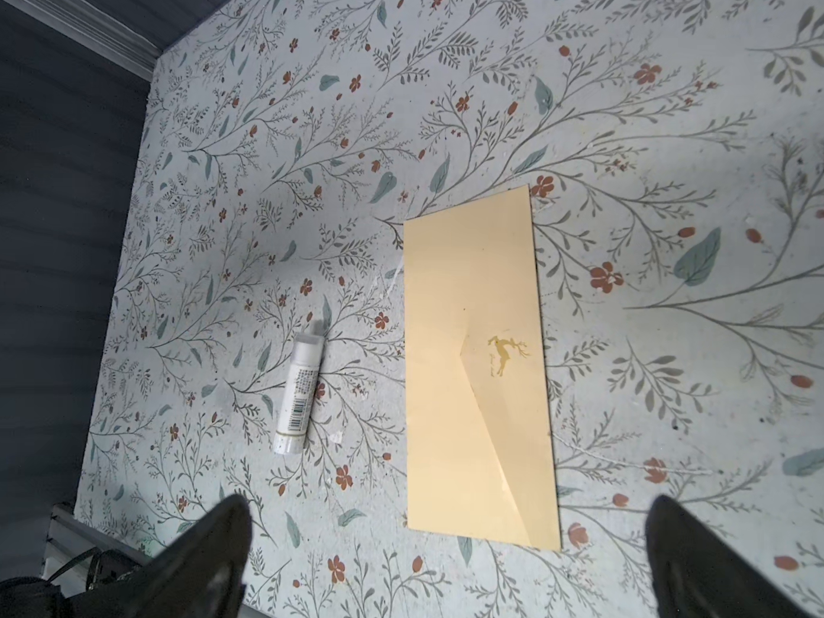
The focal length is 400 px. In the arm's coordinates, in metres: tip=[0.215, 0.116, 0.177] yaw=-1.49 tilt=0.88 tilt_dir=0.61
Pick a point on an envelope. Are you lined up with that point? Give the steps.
Envelope: pixel (479, 437)
Spot straight below the gripper: (594, 449)
Error right in the image ≈ -0.071 m
Error up in the image ≈ 0.005 m
Image right, in the arm's axes = (cos(yaw), sin(yaw)) = (cos(-1.49), sin(-1.49)) = (0.081, -0.997)
Image up, in the arm's axes = (-sin(yaw), cos(yaw)) = (0.997, 0.081)
Move = error right * image right + error up * image up = -0.071 * (0.081, -0.997) + 0.005 * (0.997, 0.081) = (-0.001, 0.071) m
Goal = tip + move = (0.215, 0.116) + (-0.001, 0.071) = (0.214, 0.187) m
Distance to move = sqrt((-0.001)^2 + 0.071^2) = 0.071 m
Lined up (within 0.02 m)? 0.071 >= 0.02, so no
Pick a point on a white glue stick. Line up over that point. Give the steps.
White glue stick: pixel (310, 341)
Spot straight below the gripper: (594, 449)
Error right in the image ≈ -0.235 m
Error up in the image ≈ 0.077 m
Image right, in the arm's axes = (cos(yaw), sin(yaw)) = (cos(-1.49), sin(-1.49)) = (0.081, -0.997)
Image up, in the arm's axes = (-sin(yaw), cos(yaw)) = (0.997, 0.081)
Move = error right * image right + error up * image up = -0.235 * (0.081, -0.997) + 0.077 * (0.997, 0.081) = (0.058, 0.241) m
Goal = tip + move = (0.215, 0.116) + (0.058, 0.241) = (0.273, 0.357) m
Distance to move = sqrt(0.058^2 + 0.241^2) = 0.248 m
Lined up to begin with (within 0.02 m)? 0.248 >= 0.02, so no
